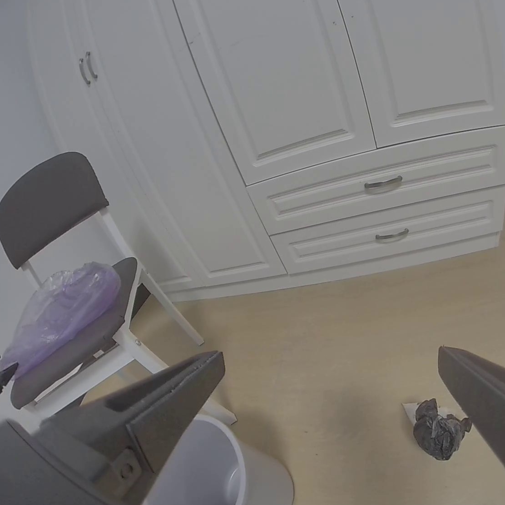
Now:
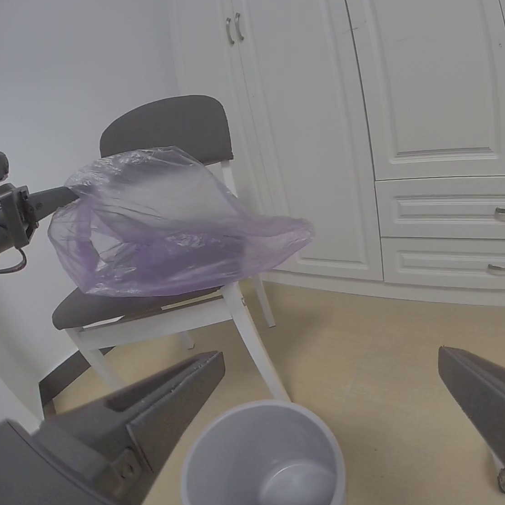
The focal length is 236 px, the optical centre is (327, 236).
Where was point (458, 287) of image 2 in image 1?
[357, 261]
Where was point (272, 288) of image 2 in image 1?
[197, 306]
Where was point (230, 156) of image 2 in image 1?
[105, 203]
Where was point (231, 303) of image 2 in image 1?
[128, 346]
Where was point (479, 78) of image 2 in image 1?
[318, 62]
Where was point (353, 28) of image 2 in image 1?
[189, 43]
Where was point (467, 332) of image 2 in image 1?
[373, 301]
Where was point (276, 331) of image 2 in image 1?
[206, 347]
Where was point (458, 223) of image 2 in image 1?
[333, 205]
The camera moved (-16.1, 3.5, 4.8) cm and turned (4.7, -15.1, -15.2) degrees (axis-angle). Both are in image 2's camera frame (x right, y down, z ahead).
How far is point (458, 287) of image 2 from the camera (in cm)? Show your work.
In image 1: (357, 261)
Lens distortion: too large to triangulate
Estimated depth ~ 72.4 cm
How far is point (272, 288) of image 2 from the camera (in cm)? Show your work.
In image 1: (197, 306)
Lens distortion: too large to triangulate
Estimated depth ~ 106.2 cm
